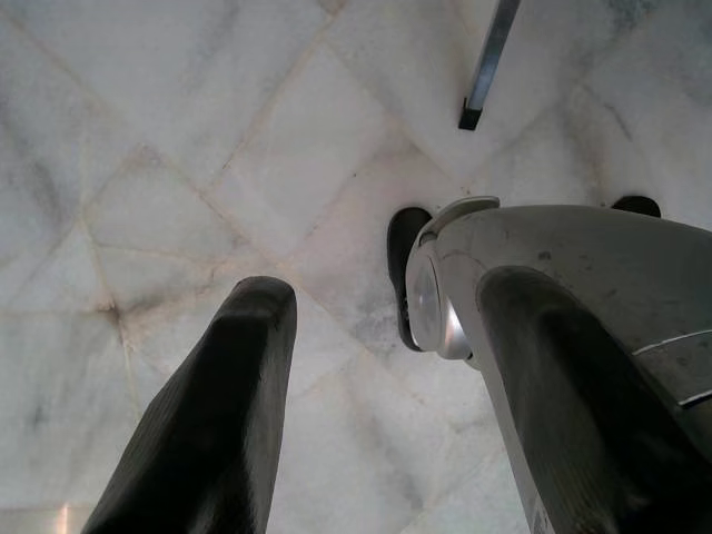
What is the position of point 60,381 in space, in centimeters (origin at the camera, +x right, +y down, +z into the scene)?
(-44.7, 17.1, 65.8)

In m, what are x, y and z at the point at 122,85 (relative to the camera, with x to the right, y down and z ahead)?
(-0.312, -0.236, 0.580)

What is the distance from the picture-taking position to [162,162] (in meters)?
0.59

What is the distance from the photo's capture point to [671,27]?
21.54 inches

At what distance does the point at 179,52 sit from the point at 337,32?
0.670ft

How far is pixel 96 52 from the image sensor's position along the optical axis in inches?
22.58

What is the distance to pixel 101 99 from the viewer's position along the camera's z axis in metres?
0.58

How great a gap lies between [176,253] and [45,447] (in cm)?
37.8

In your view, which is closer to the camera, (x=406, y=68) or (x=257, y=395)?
(x=257, y=395)

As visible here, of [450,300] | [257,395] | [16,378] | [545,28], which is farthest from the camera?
[16,378]

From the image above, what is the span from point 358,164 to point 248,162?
146 mm

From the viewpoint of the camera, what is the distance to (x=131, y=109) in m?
0.58

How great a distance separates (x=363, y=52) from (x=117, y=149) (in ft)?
1.14

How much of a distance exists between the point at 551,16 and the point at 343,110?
0.28m

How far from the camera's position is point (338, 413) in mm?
652

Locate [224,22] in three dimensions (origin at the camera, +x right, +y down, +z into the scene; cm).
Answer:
(-17.5, -30.7, 56.3)

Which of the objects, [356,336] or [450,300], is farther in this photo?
[356,336]

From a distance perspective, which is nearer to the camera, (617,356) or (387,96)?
(617,356)

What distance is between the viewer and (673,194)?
0.58 meters

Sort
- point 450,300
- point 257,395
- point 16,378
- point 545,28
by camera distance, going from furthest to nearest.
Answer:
point 16,378, point 545,28, point 450,300, point 257,395

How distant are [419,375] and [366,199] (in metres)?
0.26

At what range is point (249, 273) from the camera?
61.8 cm

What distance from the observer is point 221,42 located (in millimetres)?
567
